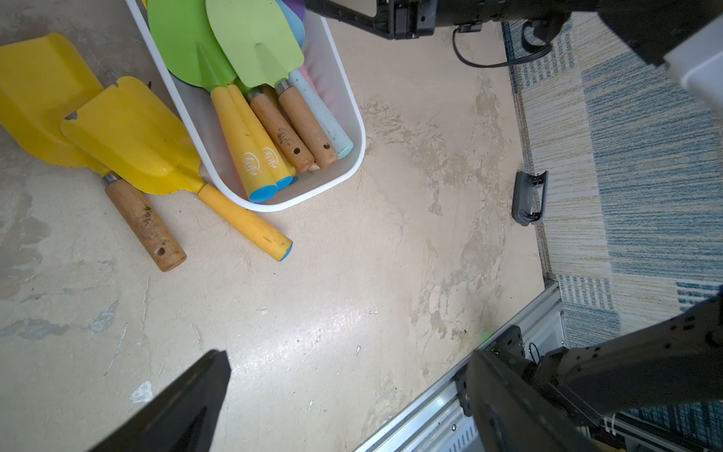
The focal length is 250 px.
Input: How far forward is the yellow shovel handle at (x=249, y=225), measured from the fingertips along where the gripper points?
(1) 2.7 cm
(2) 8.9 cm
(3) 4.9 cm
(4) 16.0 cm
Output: 4
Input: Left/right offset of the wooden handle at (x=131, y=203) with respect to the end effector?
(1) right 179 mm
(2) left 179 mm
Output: 2
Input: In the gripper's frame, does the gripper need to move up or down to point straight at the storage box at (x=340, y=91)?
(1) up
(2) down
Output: 1
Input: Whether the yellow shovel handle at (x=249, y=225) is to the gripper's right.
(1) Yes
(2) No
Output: 2
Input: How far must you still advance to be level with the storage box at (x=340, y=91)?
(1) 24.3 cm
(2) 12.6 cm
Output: 1
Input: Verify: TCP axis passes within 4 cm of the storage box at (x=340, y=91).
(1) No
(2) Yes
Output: 1
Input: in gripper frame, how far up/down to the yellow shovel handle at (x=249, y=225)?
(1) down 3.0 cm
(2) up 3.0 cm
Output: 1
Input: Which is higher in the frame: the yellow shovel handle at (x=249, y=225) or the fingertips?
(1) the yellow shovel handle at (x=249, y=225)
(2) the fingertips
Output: 1
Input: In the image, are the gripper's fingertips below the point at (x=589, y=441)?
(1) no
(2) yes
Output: 1
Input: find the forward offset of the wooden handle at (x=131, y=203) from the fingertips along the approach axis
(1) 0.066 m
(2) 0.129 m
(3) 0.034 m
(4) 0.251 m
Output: 2
